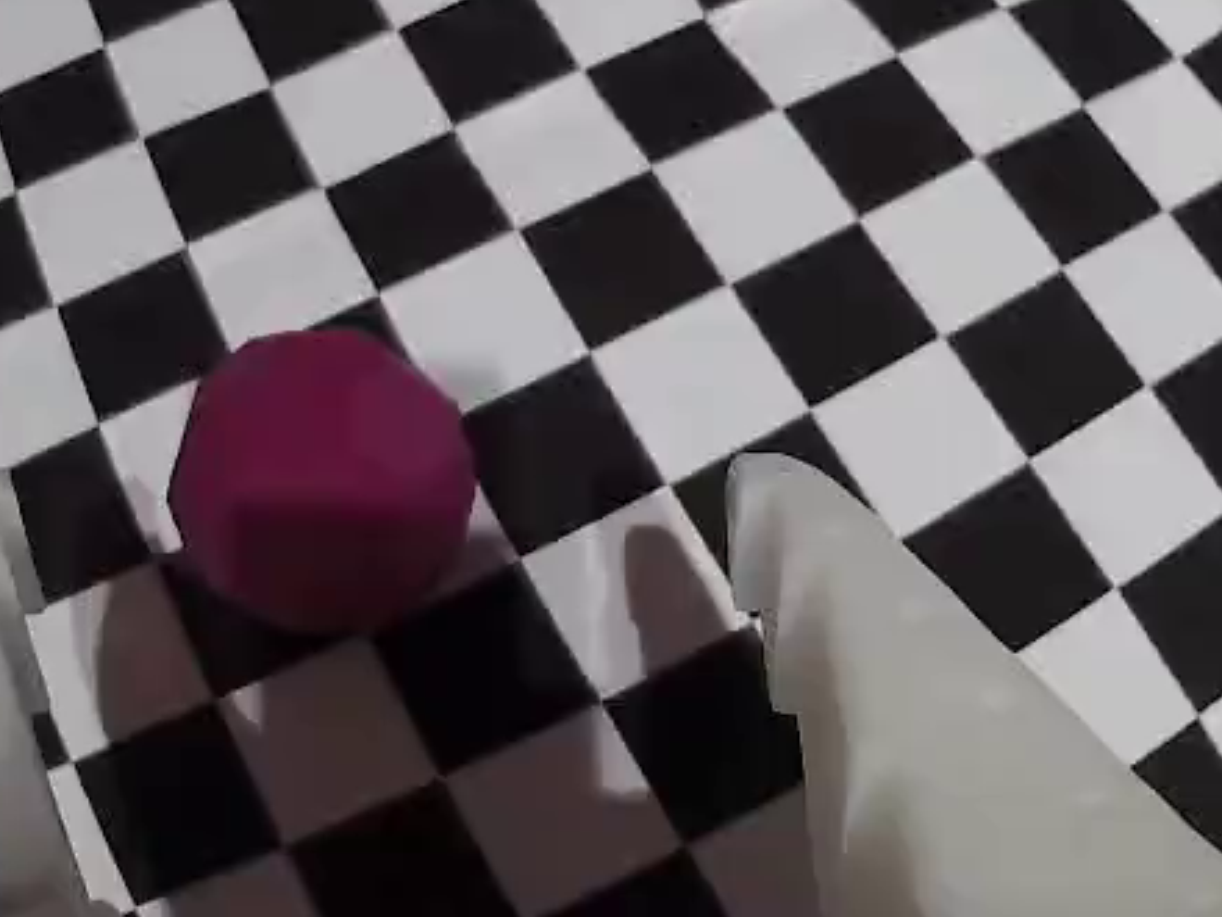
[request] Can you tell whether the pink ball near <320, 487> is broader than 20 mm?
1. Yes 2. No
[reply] 1.
